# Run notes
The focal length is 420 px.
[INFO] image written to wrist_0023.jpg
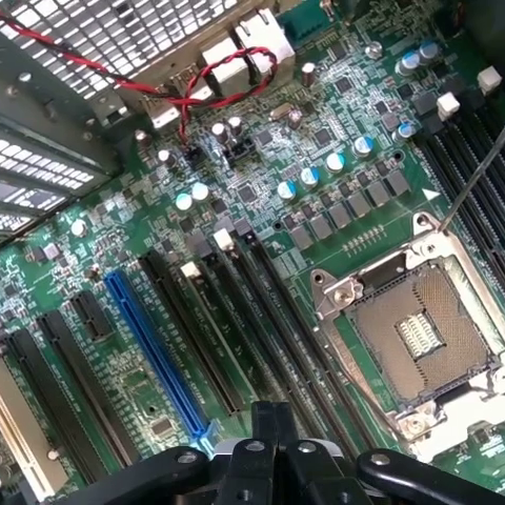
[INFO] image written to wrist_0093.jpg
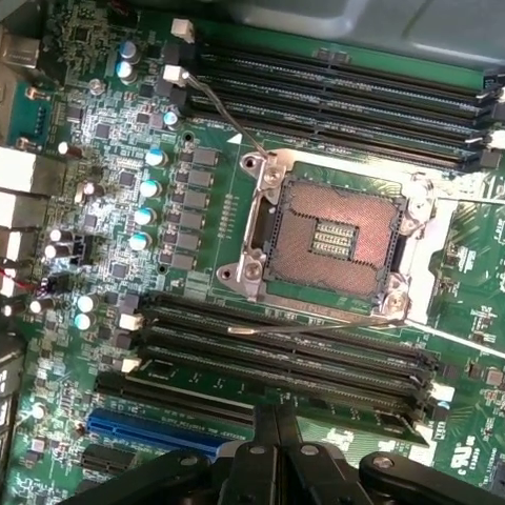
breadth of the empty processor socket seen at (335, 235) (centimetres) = 6
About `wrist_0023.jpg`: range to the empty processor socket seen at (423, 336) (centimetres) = 20
